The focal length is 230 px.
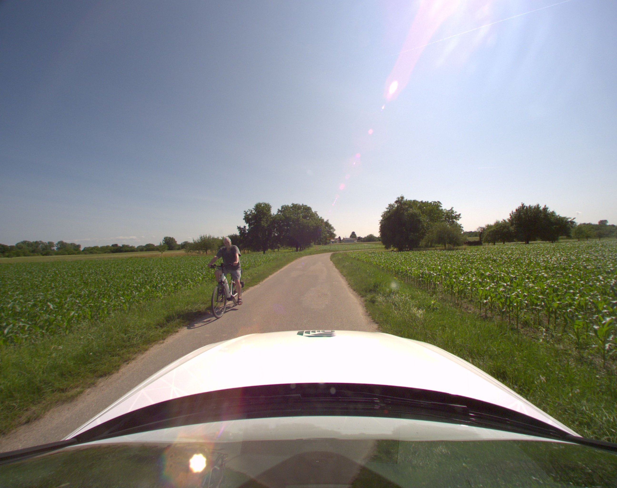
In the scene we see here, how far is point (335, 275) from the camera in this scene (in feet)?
36.6

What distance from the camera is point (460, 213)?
55995mm

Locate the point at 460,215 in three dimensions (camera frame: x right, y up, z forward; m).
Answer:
(35.66, 6.54, 55.58)

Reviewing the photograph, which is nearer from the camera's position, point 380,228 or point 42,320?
point 42,320

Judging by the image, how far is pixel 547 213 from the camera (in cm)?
5008

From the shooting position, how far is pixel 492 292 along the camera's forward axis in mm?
5022

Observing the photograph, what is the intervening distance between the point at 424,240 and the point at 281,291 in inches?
1407

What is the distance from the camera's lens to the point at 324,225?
55409 mm

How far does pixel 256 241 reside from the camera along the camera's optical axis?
187ft

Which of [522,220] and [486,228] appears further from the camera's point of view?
[486,228]

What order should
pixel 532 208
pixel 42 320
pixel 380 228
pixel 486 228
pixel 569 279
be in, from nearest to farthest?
pixel 42 320, pixel 569 279, pixel 380 228, pixel 532 208, pixel 486 228

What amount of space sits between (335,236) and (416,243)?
23.8 meters

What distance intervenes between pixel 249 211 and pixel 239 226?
529 cm

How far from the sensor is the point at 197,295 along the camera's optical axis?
6.75 meters

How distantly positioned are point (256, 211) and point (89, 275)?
40.1 m

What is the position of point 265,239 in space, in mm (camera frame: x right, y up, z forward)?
(-11835, 844, 58103)

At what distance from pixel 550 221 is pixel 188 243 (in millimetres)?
83328

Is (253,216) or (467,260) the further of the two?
(253,216)

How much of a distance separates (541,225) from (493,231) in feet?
28.8

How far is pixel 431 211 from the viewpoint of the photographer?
145 ft

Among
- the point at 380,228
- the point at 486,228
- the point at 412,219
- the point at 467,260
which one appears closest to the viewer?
the point at 467,260

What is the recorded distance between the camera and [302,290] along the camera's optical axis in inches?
299

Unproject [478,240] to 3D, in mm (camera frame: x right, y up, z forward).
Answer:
(38222, 500, 53327)
